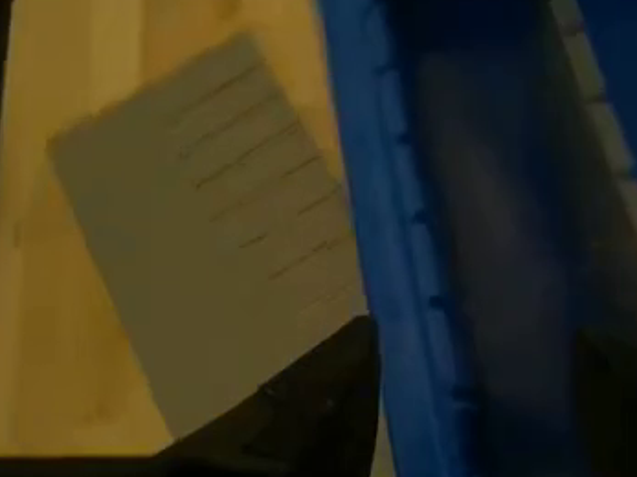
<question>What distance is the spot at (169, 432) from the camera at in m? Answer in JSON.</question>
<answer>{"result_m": 0.419}</answer>
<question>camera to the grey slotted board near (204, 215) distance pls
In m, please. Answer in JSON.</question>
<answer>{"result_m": 0.469}</answer>
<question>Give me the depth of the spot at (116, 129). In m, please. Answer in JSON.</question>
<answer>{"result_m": 0.516}</answer>
